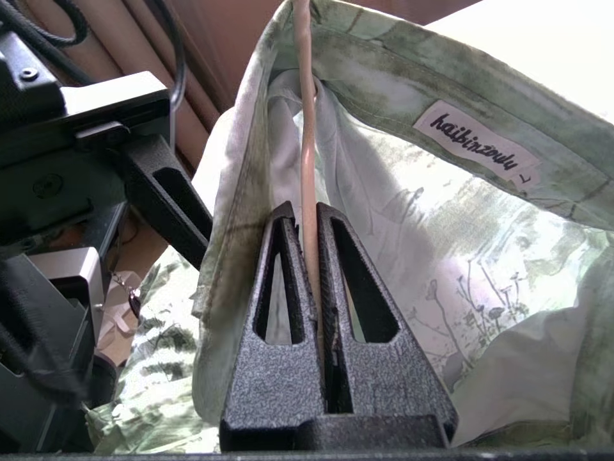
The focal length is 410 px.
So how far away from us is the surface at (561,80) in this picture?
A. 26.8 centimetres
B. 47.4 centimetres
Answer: B.
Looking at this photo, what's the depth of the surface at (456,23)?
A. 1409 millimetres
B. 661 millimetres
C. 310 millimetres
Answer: B.
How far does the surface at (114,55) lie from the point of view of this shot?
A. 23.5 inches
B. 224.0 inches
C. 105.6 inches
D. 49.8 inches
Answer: D.
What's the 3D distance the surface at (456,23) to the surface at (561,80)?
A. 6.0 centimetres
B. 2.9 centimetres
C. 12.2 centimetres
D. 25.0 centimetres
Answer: D.
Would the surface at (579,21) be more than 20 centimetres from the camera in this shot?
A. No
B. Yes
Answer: B.
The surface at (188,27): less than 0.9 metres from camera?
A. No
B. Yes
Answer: A.
